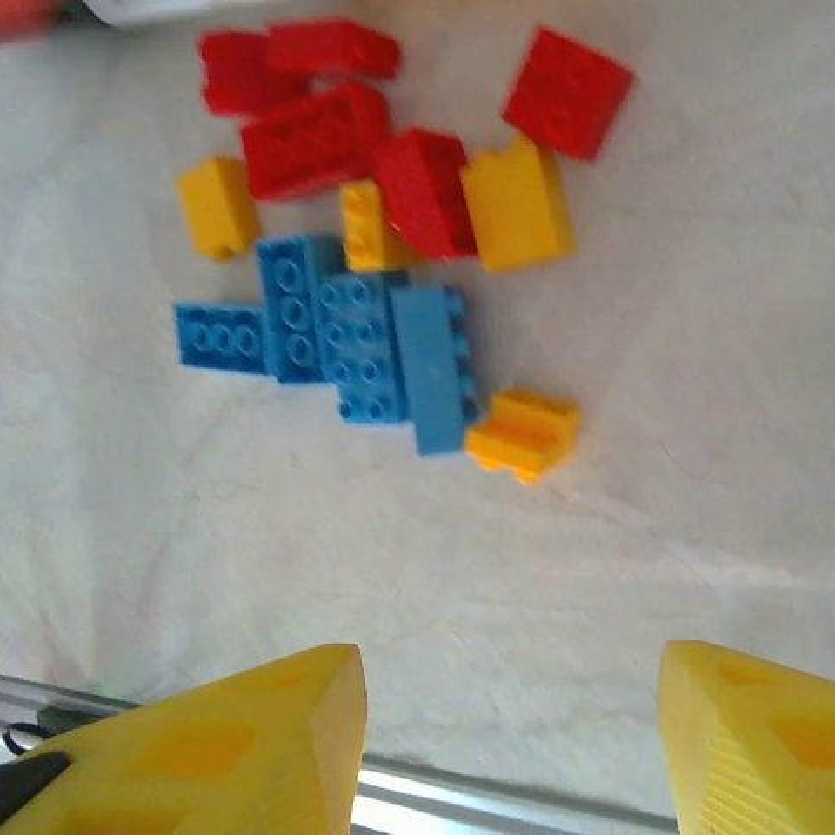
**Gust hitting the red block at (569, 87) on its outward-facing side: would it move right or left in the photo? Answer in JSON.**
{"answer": "left"}

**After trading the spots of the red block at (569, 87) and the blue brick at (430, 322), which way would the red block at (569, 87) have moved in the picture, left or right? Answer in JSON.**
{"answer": "left"}

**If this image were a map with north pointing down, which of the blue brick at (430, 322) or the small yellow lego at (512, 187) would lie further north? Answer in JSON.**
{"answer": "the blue brick"}

